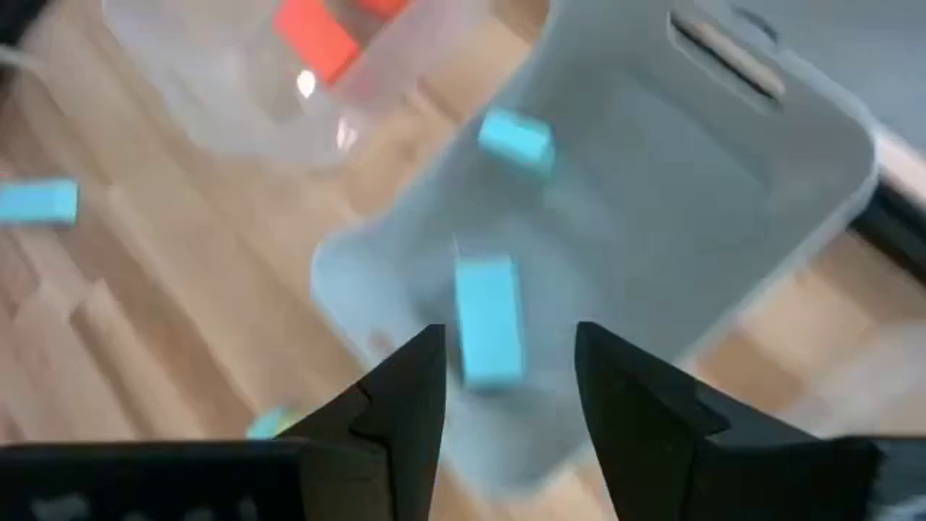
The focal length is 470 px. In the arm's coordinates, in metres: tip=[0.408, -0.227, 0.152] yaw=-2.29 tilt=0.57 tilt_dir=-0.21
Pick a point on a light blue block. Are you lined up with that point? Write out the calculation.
Light blue block: at (486, 275)
Spot straight below the gripper: (576, 332)
Gap right in the picture: about -0.041 m
Gap up in the picture: about 0.029 m
Picture right, in the arm's axes = (cos(yaw), sin(yaw)) = (cos(-2.29), sin(-2.29)) = (-0.659, -0.752)
Picture up, in the arm's axes = (-sin(yaw), cos(yaw)) = (0.752, -0.659)
Move = gap right * picture right + gap up * picture up = -0.041 * (-0.659, -0.752) + 0.029 * (0.752, -0.659) = (0.049, 0.012) m
Target = tip + move = (0.408, -0.227) + (0.049, 0.012) = (0.457, -0.215) m
Distance to move = sqrt(0.049^2 + 0.012^2) = 0.050 m
Lined up (within 0.02 m)? 0.050 >= 0.02, so no
